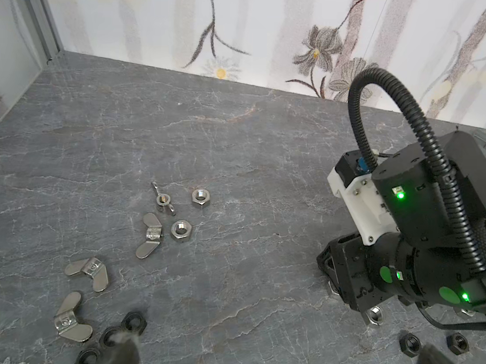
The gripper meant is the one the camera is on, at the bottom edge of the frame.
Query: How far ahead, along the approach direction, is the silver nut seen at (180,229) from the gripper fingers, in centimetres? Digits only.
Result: 25.4
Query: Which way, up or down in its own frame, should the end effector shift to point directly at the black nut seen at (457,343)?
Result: down
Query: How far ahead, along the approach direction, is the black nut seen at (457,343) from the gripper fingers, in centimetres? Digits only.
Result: 18.0
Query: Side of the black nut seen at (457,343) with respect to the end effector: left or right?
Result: right
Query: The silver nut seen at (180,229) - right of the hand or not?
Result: no
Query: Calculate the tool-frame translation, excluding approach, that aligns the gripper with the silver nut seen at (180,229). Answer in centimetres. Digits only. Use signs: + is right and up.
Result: [-11.8, -12.1]
